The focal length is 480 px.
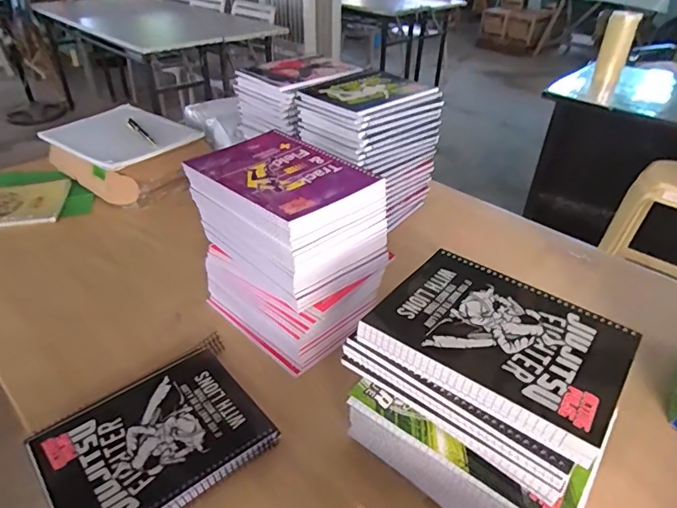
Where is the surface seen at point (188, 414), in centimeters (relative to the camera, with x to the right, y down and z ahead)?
(-16.0, 17.1, 51.2)

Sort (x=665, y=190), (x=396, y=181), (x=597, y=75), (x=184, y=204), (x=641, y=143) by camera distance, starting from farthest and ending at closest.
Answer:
(x=597, y=75)
(x=641, y=143)
(x=665, y=190)
(x=184, y=204)
(x=396, y=181)

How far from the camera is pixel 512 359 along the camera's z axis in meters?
0.382

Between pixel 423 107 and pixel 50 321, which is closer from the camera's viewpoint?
pixel 423 107

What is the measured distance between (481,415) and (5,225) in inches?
35.93

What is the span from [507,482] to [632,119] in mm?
2266

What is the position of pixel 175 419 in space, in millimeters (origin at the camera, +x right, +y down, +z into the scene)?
(-172, 175, 507)

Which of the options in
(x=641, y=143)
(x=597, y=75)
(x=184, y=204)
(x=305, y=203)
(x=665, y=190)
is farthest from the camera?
(x=597, y=75)

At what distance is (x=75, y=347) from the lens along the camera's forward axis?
956 mm

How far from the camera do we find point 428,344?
0.391m

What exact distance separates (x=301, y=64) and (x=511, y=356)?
0.803 metres

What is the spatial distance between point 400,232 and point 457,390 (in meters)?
0.549

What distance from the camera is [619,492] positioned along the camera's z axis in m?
0.498

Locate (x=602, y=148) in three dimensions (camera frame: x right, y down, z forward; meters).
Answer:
(1.253, -0.498, 2.277)

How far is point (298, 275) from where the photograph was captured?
509 millimetres

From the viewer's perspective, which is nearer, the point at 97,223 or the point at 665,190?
the point at 97,223

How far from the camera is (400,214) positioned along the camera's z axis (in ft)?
3.023

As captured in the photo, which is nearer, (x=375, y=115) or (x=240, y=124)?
(x=375, y=115)

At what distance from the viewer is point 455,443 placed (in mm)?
395

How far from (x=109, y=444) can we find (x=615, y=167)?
244.6 centimetres

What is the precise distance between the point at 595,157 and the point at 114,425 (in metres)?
2.426

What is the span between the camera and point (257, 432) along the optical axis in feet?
1.615

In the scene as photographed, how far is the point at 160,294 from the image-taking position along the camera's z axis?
0.945m
